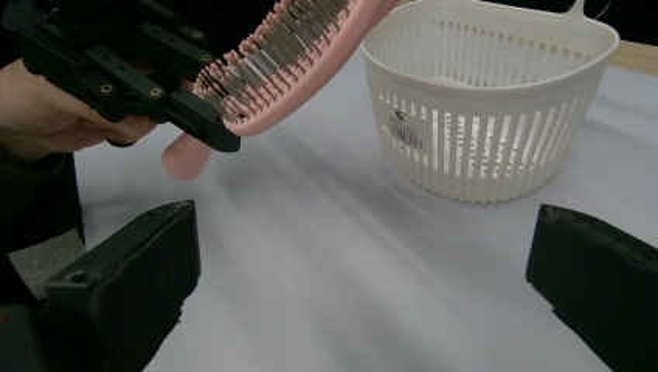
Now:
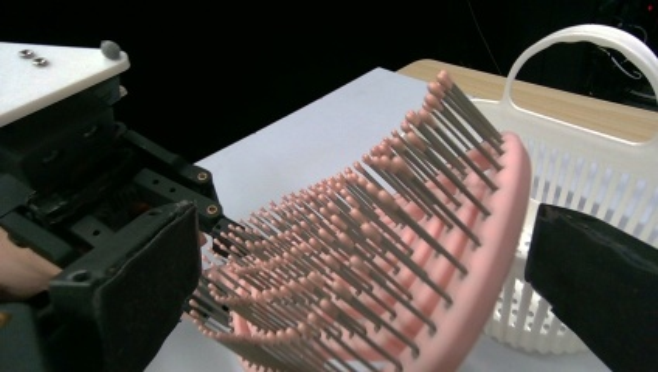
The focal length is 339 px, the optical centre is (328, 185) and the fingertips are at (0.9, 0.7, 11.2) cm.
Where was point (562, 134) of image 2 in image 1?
[499, 14]
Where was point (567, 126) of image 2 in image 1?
[507, 8]
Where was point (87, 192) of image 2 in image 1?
[98, 26]
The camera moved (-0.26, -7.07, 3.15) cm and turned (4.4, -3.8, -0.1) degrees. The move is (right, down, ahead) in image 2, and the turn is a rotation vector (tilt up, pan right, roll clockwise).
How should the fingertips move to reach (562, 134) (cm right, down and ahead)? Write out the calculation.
Match in image 1: (499, 14)
Lens distortion: small
With the camera's turn undone = (499, 14) rotated by (-4.4, 3.8, 0.1) degrees = (522, 40)
Disparity in y = 40 − 134 = -94 px
Pixels from centre = 40 − 185 = -145 px
Depth = (focal length × move down − pixels from centre × move ahead) / disparity = (339 × (-7.07) − (-145) × 3.15) / (-94) = (-2396.73 − (-456.75)) / (-94) = -1939.98 / (-94) = 20.6 cm
Right of the camera ≈ 14.4 cm
Down from the camera ≈ -3.2 cm
From the fingertips = (right, down, depth) − fingertips = (14.4, -3.2, 20.6) − (0.9, 0.7, 11.2) = (13.5, -3.9, 9.4) cm
Is that point where the fingertips would close? no
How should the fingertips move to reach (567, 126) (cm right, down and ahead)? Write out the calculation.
Match in image 1: (507, 8)
Lens distortion: small
With the camera's turn undone = (507, 8) rotated by (-4.4, 3.8, 0.1) degrees = (530, 34)
Disparity in y = 34 − 126 = -92 px
Pixels from centre = 34 − 185 = -151 px
Depth = (focal length × move down − pixels from centre × move ahead) / disparity = (339 × (-7.07) − (-151) × 3.15) / (-92) = (-2396.73 − (-475.65)) / (-92) = -1921.08 / (-92) = 20.9 cm
Right of the camera ≈ 14.9 cm
Down from the camera ≈ -3.7 cm
From the fingertips = (right, down, depth) − fingertips = (14.9, -3.7, 20.9) − (0.9, 0.7, 11.2) = (14.0, -4.4, 9.7) cm
Is that point where the fingertips would close? no
